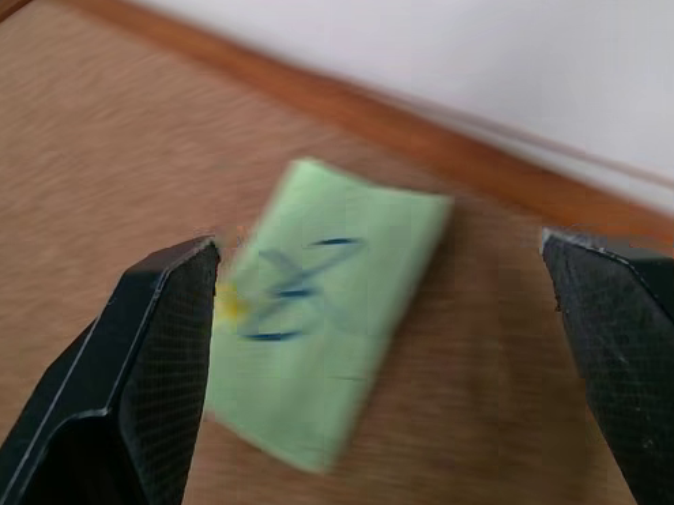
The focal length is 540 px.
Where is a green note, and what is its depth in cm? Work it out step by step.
Pixel: (328, 270)
Edge pixels: (249, 440), (366, 183)
Span in the image = √((366 − 249)² + (440 − 183)²) = 282 px
Actual span ≈ 7.8 cm
Depth = focal length × actual span / span in the image = 540 × 7.8 / 282 = 14.9 cm
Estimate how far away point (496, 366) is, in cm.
12.1
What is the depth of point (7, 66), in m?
0.235
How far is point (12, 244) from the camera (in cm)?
17.5
